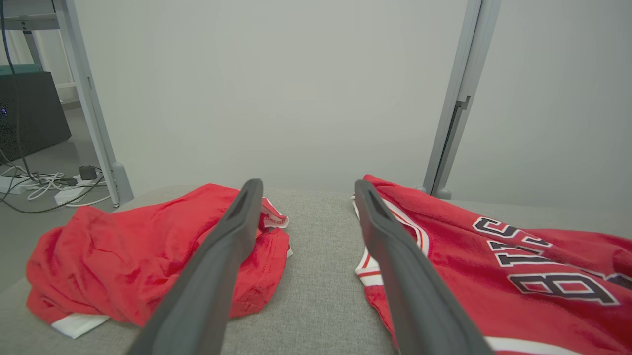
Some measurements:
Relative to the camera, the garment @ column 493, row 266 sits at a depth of 22.7 centimeters.
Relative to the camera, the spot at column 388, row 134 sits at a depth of 65.0 centimeters.
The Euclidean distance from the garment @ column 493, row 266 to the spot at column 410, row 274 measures 22.6 centimeters.
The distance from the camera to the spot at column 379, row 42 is 56.1 centimeters.
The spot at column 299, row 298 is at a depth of 22.3 centimeters.
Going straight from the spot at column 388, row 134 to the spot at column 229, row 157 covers 46.6 centimeters.
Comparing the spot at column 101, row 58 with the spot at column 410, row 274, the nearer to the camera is the spot at column 410, row 274.
